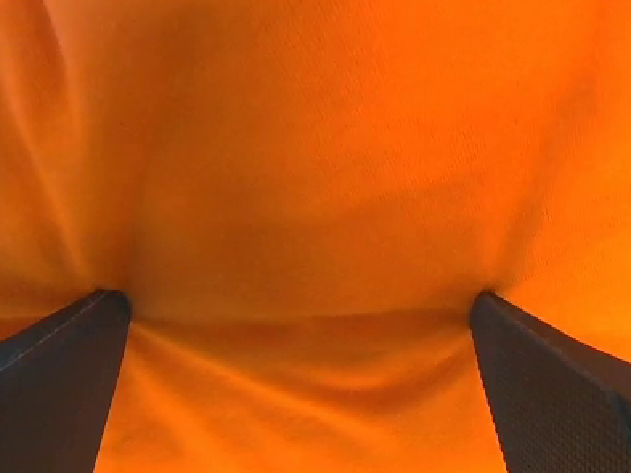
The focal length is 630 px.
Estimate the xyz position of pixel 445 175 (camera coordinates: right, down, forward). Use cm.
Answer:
(2.6, -1.2, 12.6)

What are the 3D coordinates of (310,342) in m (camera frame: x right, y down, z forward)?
(-0.001, 0.025, 0.148)

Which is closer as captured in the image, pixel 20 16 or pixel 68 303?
pixel 20 16

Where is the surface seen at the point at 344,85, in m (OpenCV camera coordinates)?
(0.005, -0.028, 0.115)

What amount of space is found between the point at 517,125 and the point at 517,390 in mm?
50

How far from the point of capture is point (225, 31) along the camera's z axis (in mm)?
107

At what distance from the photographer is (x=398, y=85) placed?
0.12 metres

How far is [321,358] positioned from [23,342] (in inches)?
2.73

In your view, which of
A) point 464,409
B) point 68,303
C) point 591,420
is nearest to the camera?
point 591,420

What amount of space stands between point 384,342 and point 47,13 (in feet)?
0.33

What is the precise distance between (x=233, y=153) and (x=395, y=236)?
0.126ft

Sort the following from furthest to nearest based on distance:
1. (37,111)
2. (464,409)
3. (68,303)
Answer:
(464,409)
(68,303)
(37,111)

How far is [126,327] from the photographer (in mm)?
147

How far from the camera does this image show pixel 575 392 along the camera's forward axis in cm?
9.4

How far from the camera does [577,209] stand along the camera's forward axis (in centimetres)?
13.3

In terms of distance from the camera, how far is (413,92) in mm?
117

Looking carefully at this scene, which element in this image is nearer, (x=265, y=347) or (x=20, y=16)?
(x=20, y=16)

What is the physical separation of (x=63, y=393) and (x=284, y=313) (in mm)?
51

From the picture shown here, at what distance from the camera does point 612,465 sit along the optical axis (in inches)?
3.26

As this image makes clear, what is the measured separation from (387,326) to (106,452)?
0.274 ft

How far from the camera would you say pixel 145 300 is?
142 millimetres

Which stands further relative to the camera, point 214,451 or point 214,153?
point 214,451

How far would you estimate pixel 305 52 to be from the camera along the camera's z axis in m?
0.11
